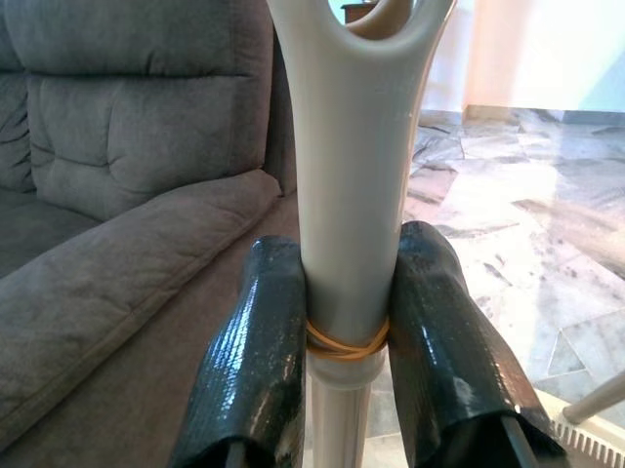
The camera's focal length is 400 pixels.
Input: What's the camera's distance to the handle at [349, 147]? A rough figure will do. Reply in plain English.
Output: That's 65 millimetres.
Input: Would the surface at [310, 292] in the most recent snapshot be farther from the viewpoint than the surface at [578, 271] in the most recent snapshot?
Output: no
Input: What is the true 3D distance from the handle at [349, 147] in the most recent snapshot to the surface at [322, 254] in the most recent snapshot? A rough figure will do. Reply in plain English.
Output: ~23 millimetres
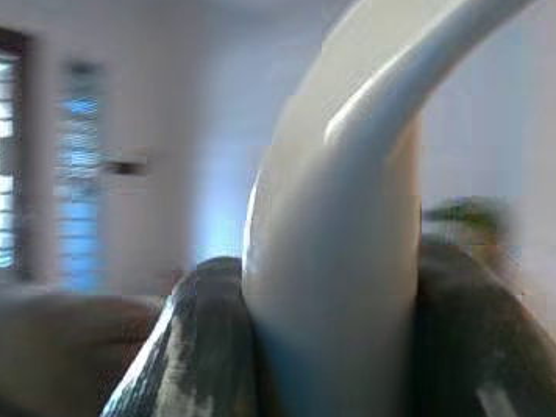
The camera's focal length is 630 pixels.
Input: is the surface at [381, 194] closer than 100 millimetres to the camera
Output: yes
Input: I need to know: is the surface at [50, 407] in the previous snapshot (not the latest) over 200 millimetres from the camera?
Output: yes
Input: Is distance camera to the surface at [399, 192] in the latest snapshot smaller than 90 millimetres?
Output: yes
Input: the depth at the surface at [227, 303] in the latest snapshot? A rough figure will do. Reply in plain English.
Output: Roughly 69 millimetres.
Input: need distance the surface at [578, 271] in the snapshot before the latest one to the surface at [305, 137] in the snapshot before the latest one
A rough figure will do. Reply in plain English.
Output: My estimate is 1476 millimetres.
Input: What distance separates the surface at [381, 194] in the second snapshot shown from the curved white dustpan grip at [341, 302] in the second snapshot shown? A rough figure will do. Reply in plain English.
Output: About 12 millimetres apart.
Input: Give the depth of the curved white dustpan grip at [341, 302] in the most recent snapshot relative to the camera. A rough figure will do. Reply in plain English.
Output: The depth is 69 millimetres.
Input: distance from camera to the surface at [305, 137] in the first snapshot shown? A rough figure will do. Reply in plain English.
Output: It's about 68 millimetres away.
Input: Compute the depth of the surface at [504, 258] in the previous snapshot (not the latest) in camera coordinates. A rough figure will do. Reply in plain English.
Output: 1368 millimetres from the camera.
